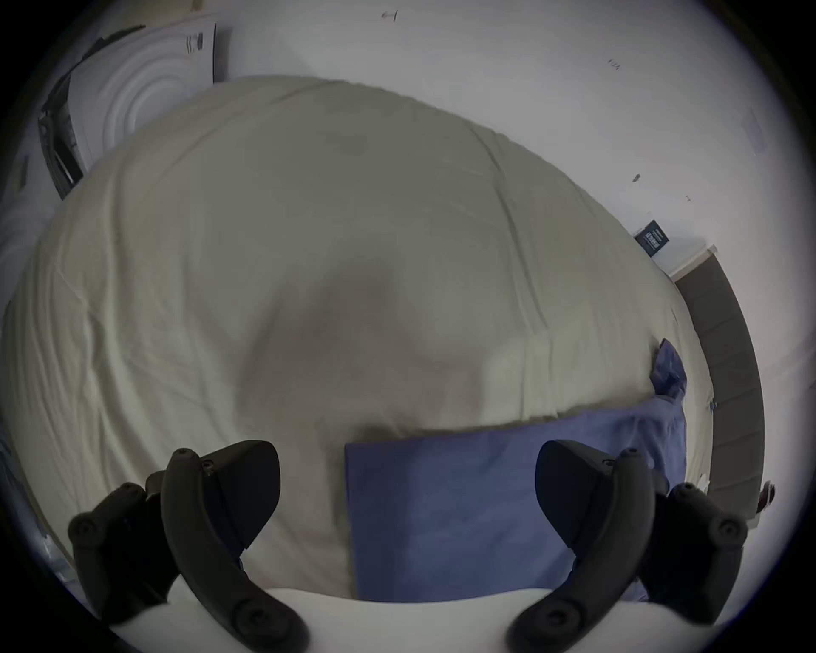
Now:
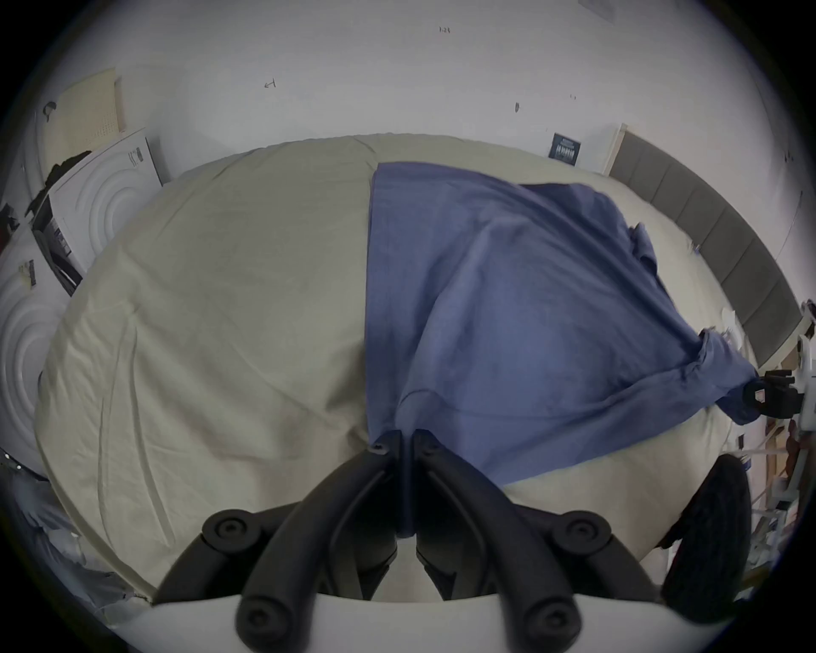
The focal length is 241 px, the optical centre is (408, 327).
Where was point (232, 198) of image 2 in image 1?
[283, 154]
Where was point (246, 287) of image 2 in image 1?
[290, 456]
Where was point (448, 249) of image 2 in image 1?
hidden
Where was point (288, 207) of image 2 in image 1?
[378, 241]
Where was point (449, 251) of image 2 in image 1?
hidden
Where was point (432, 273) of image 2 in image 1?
hidden
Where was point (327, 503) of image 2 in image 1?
on the gripper
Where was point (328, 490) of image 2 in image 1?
on the gripper
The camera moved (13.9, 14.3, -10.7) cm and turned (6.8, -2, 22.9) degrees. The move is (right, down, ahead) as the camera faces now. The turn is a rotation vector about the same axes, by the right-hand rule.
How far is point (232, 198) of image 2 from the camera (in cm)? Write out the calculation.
In image 1: (283, 154)
Lens distortion: too large to triangulate
Depth by eye ≈ 33.7 cm
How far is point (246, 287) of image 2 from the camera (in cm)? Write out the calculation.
In image 1: (290, 456)
Lens distortion: too large to triangulate
Depth by eye ≈ 20.9 cm
